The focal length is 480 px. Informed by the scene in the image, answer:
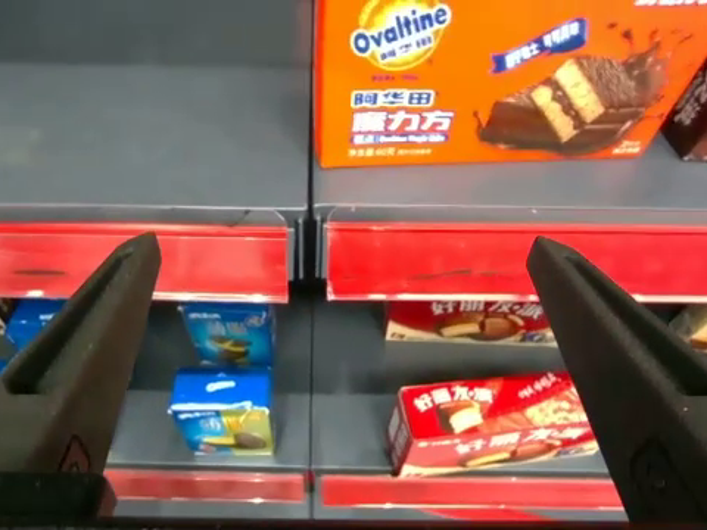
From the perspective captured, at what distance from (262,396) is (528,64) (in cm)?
37.3

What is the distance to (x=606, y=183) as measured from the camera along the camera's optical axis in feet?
0.838

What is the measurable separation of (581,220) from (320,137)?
0.436 feet

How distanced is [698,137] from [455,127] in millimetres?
128

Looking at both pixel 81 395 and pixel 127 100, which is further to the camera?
pixel 127 100

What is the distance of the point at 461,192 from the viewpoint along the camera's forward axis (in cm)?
24.5

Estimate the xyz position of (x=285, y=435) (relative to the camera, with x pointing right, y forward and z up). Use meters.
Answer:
(-0.084, 0.580, -0.207)

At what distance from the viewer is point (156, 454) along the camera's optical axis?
21.35 inches

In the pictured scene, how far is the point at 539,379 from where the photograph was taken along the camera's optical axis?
0.523 m

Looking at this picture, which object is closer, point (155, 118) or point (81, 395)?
point (81, 395)

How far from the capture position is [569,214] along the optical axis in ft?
0.793

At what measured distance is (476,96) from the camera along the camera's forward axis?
0.754 ft

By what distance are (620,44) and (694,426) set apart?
197 millimetres

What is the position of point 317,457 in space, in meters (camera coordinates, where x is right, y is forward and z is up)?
(-0.044, 0.566, -0.227)

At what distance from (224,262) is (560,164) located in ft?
0.600

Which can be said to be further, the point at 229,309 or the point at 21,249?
the point at 229,309

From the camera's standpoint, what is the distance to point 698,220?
24.6 cm

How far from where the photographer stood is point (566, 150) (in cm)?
26.0

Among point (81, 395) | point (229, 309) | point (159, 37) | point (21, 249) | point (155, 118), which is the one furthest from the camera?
point (229, 309)

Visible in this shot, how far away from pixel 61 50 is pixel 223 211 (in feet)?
0.690

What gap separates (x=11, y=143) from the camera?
25.6 centimetres

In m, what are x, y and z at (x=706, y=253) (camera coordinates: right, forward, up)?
(0.170, 0.247, 0.005)

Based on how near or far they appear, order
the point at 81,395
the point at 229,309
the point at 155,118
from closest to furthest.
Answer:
the point at 81,395 < the point at 155,118 < the point at 229,309
